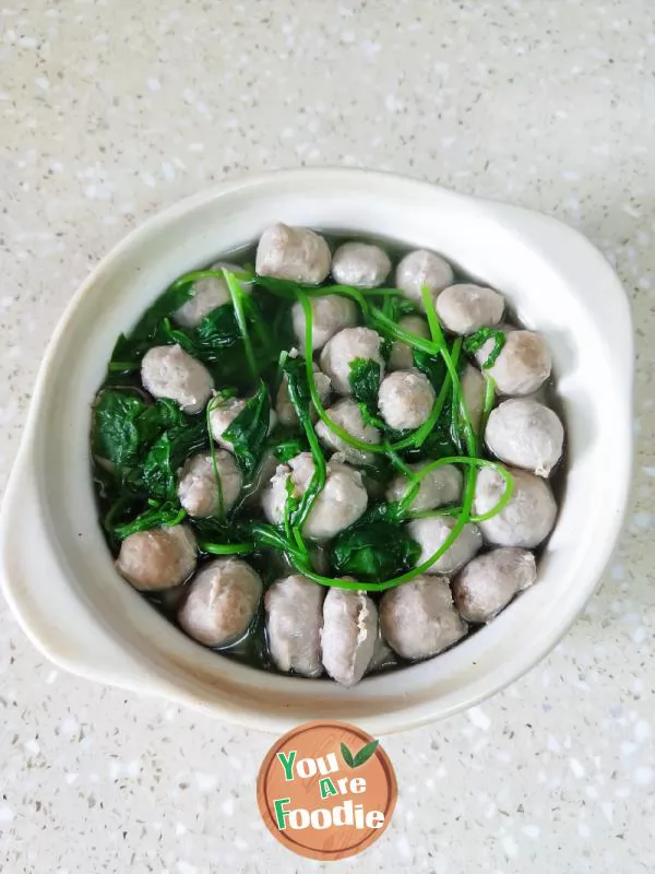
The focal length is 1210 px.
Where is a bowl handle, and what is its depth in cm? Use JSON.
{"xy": [578, 274], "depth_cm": 42.8}
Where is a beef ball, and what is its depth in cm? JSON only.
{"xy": [295, 624], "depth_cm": 43.4}
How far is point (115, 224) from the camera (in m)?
0.501
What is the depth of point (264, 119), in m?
0.517
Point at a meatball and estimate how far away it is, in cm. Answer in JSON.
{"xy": [325, 503], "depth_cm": 44.0}
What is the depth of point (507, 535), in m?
0.444
